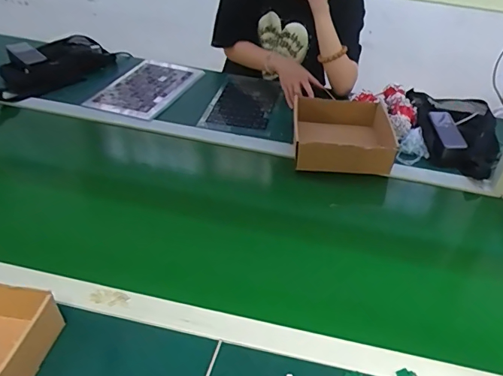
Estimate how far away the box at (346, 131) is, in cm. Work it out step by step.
Edge pixels: (294, 139), (397, 140)
Actual size ~ 22.7 cm
Size in pixels = sqrt((397 - 294)**2 + (140 - 139)**2) = 103 px
Focal length ~ 430 px
Distance = focal length * actual size / size in pixels = 430 * 22.7 / 103 = 94.8 cm
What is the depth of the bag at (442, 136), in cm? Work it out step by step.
Edge pixels: (407, 91), (488, 178)
Actual size ~ 27.6 cm
Size in pixels = sqrt((488 - 407)**2 + (178 - 91)**2) = 119 px
Distance = focal length * actual size / size in pixels = 430 * 27.6 / 119 = 99.7 cm
